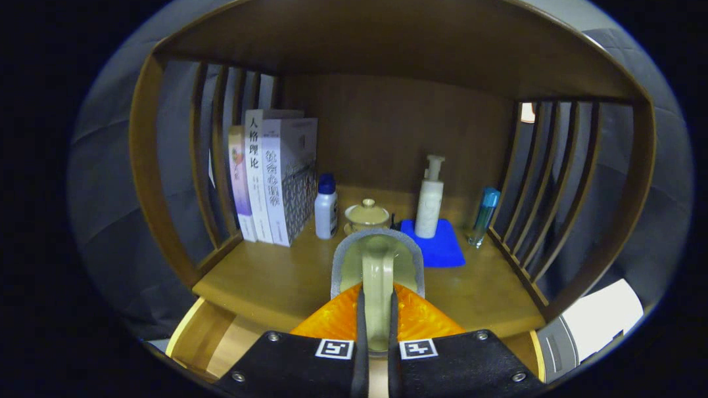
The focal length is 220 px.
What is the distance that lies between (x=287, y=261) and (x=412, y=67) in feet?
1.386

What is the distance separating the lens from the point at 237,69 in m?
0.251

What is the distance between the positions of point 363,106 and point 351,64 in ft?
0.378

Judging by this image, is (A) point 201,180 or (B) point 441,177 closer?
(A) point 201,180

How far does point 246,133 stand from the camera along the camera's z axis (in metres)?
0.287

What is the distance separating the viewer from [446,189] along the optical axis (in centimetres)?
44.4

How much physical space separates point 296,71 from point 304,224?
1.201ft

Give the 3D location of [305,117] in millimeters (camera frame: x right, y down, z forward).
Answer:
(-109, -200, 426)

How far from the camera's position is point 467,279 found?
0.296 m

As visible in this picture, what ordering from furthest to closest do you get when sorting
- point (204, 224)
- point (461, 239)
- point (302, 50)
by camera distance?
point (461, 239) → point (204, 224) → point (302, 50)

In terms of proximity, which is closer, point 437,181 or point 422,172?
point 437,181

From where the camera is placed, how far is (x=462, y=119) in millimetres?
371

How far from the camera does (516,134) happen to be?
0.333 meters

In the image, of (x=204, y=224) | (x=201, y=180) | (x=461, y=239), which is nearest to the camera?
(x=201, y=180)

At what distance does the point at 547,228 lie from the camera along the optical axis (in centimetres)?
23.1

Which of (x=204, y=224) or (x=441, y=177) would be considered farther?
(x=441, y=177)

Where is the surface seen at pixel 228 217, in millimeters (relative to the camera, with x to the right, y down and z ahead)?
(-223, 39, 334)

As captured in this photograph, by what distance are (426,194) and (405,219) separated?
128 millimetres

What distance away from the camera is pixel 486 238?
0.411 metres

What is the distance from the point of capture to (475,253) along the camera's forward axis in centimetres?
36.0

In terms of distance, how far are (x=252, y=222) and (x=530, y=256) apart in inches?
19.55

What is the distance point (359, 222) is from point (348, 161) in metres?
0.163

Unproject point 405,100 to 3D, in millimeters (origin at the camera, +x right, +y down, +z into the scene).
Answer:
(97, -224, 378)
